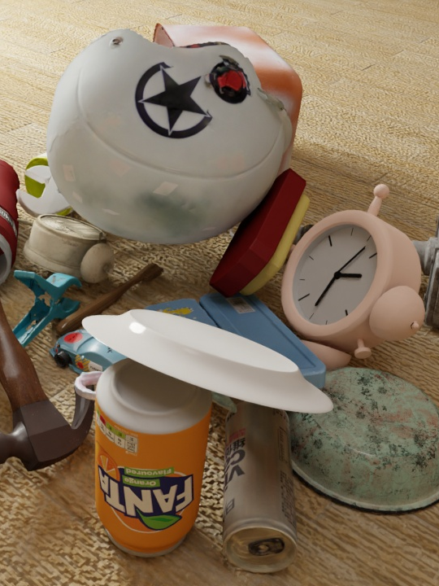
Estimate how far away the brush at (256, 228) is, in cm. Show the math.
Edge pixels: (293, 169), (225, 296)
Physical size across the view ~ 15.4 cm
Apparent size = sqrt((293 - 225)**2 + (296 - 169)**2) = 144 px
Focal length ~ 750 px
Distance = focal length * physical size / apparent size = 750 * 15.4 / 144 = 80.2 cm
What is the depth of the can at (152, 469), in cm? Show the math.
Edge pixels: (145, 365), (145, 556)
Physical size across the view ~ 13.7 cm
Apparent size = 556 - 365 = 191 px
Distance = focal length * physical size / apparent size = 750 * 13.7 / 191 = 53.8 cm
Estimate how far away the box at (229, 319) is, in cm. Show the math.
Edge pixels: (152, 305), (324, 385)
Physical size across the view ~ 18.1 cm
Apparent size = sqrt((324 - 152)**2 + (385 - 305)**2) = 190 px
Distance = focal length * physical size / apparent size = 750 * 18.1 / 190 = 71.4 cm
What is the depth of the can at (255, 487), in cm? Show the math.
Edge pixels: (259, 405), (259, 573)
Physical size across the view ~ 13.0 cm
Apparent size = 573 - 405 = 168 px
Distance = focal length * physical size / apparent size = 750 * 13.0 / 168 = 58.0 cm
